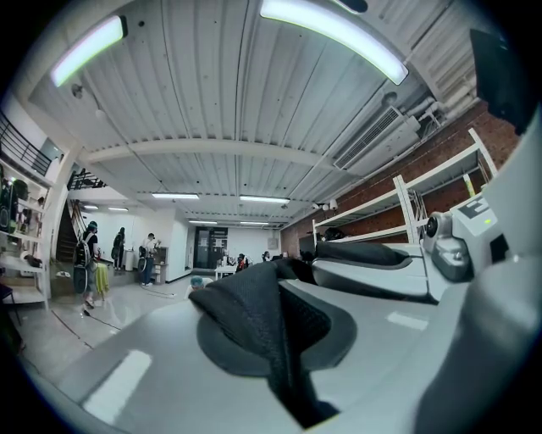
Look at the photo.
lens-to-point 332,180 distance:
2.9m
estimated depth of point 295,133:
1.7m
point 254,171 distance to camera:
2.7m
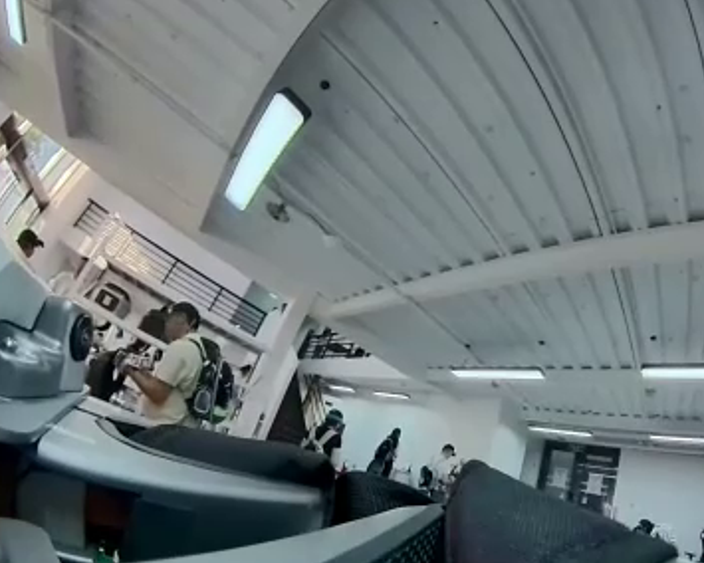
lens-to-point 617,163 distance:
1.2m
estimated depth of point 496,193:
1.8m
point 603,149 distance to camera:
1.2m
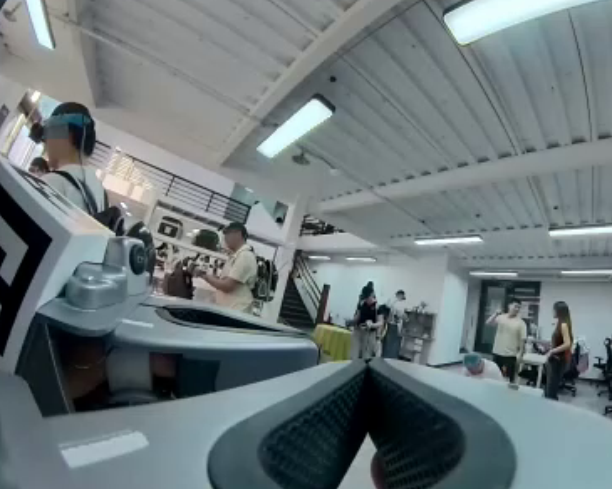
lens-to-point 321,27 distance:
1.4m
estimated depth of point 560,216:
2.5m
point 297,101 distance to camera:
2.3m
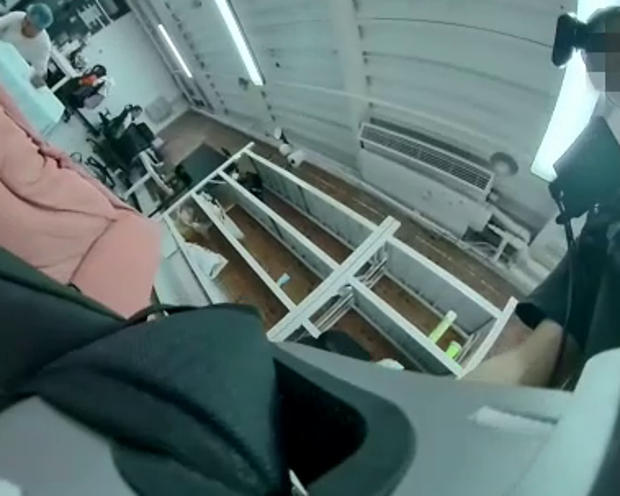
lens-to-point 452,81 distance:
1.6m
estimated depth of point 92,27:
2.5m
point 46,257 distance to camera:
0.3m
